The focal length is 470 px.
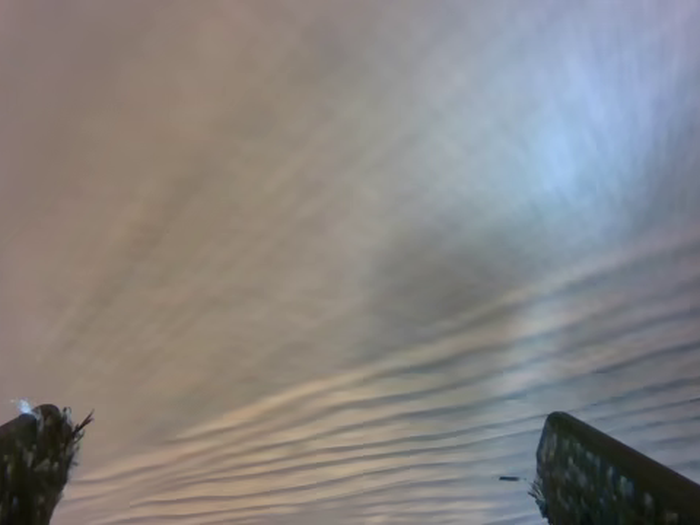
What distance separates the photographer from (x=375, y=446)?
0.197m

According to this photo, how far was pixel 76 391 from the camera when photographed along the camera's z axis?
31.6 cm

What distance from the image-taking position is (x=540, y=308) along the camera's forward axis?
15.7 centimetres

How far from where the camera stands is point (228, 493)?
248mm

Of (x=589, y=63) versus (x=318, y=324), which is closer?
(x=589, y=63)

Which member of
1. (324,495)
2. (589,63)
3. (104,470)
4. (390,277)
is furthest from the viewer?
(104,470)

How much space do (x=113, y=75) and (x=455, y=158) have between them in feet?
0.642

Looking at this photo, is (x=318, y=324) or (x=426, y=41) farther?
(x=318, y=324)

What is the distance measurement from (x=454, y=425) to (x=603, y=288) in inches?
2.80

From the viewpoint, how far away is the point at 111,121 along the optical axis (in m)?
0.252

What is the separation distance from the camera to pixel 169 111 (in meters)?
0.228

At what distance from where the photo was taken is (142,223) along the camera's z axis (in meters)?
0.251

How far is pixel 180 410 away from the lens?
25.9 cm

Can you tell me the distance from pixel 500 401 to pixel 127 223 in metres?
0.211

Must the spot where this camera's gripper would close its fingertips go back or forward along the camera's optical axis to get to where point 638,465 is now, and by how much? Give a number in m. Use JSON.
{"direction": "back", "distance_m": 0.020}

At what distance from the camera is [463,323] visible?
0.559 ft

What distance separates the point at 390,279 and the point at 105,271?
18.8 cm

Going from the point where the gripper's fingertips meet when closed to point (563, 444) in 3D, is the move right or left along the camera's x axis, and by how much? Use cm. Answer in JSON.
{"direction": "right", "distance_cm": 4.8}

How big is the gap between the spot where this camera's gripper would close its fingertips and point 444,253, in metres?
0.094

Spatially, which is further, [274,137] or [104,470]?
[104,470]

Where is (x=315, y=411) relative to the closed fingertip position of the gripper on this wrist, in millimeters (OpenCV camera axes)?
(-8, 32, 116)

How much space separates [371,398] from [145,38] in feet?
0.673

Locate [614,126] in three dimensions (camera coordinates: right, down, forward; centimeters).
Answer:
(7.5, -3.9, 14.0)

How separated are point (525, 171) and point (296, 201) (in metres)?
0.090

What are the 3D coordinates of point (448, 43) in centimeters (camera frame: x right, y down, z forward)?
(3.2, -7.3, 15.8)

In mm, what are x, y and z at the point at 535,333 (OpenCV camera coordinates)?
(60, 23, 159)

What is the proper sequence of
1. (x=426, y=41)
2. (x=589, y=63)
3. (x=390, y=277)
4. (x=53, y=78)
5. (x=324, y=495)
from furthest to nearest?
(x=53, y=78) > (x=324, y=495) > (x=390, y=277) > (x=426, y=41) > (x=589, y=63)
